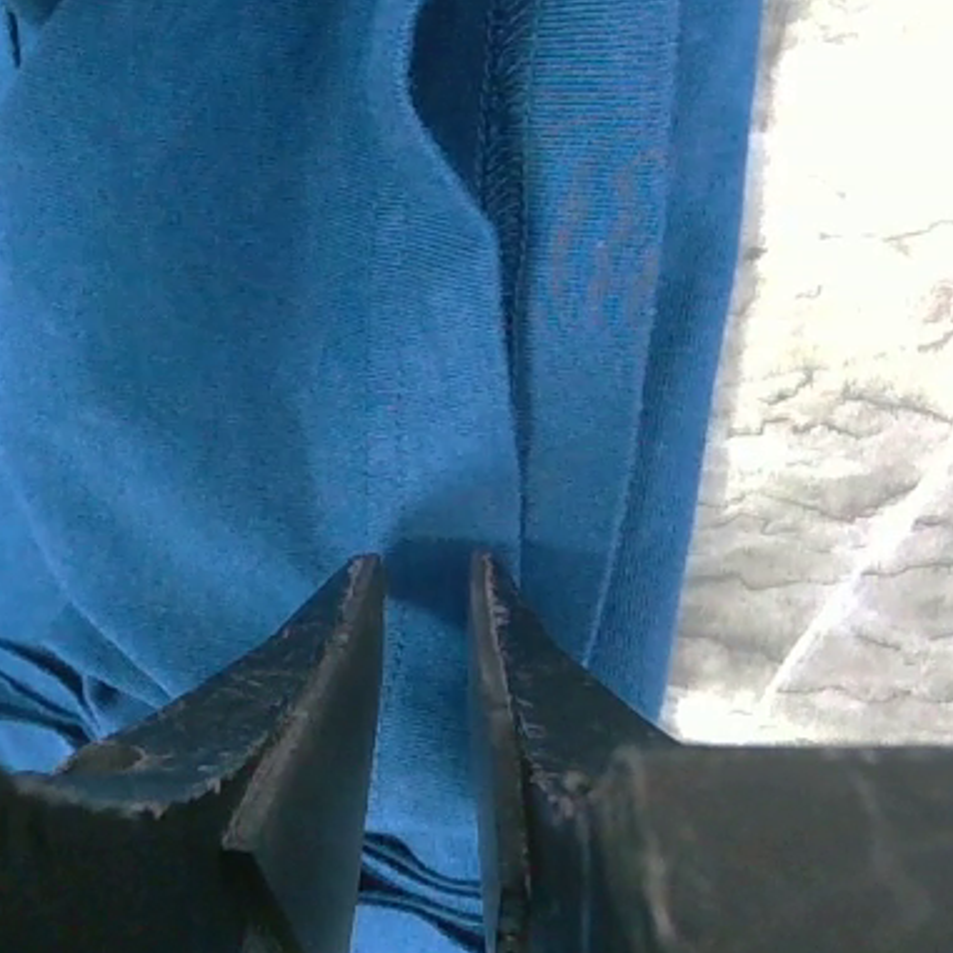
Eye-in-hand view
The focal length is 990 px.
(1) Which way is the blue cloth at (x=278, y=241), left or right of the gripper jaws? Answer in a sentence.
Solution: For alignment with the blue cloth at (x=278, y=241), the direction of travel is left.
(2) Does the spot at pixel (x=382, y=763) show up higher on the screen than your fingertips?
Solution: No.
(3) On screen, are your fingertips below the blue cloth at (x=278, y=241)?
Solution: Yes.
